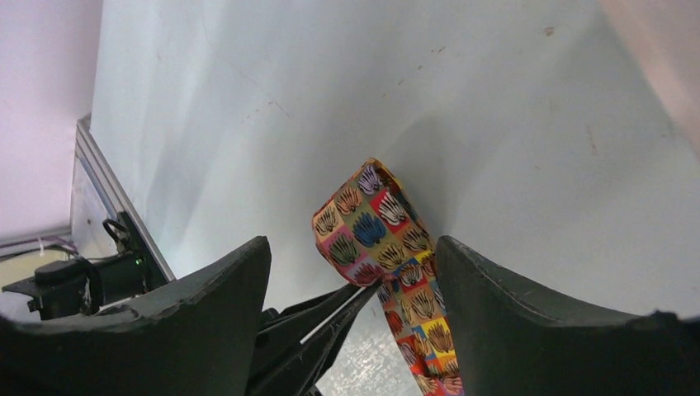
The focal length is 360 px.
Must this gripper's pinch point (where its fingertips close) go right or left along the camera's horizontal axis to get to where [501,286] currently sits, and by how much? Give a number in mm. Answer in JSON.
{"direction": "right", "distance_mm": 38}

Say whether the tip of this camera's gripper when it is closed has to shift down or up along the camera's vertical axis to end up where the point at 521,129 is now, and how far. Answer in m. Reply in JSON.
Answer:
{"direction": "up", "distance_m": 0.054}

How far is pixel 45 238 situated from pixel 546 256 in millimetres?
934

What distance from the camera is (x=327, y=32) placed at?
0.843 feet

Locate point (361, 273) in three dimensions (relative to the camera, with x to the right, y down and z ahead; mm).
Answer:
(5, 45, 212)

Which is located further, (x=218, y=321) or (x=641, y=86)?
(x=641, y=86)

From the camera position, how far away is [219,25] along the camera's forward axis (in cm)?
33.4

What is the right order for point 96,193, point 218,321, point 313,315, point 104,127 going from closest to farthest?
point 218,321
point 313,315
point 104,127
point 96,193

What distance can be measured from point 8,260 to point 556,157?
37.87 inches

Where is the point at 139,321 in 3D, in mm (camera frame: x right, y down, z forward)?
(-40, 23, 66)

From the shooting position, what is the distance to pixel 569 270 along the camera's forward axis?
185 mm

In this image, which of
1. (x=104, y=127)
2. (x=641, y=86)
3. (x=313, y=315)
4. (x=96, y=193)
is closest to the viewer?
(x=641, y=86)

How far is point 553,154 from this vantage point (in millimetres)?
181

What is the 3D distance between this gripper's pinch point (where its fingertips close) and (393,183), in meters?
0.08

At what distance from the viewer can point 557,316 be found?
2.55 inches

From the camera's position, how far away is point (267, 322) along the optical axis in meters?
0.23

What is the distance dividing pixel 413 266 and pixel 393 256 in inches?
1.02

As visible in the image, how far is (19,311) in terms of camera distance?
1.246 feet

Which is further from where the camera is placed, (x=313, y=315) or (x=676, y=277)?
(x=313, y=315)

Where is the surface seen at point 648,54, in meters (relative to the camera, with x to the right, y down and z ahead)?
(0.128, -0.062, 0.152)

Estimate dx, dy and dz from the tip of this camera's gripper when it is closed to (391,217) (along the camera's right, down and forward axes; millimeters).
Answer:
(23, -7, 52)

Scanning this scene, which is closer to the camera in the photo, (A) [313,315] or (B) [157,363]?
(B) [157,363]

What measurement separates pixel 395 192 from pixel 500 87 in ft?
0.27

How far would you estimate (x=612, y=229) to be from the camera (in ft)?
0.56

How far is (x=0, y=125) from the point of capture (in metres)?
0.56

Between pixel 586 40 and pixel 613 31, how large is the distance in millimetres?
10

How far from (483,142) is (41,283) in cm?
50.6
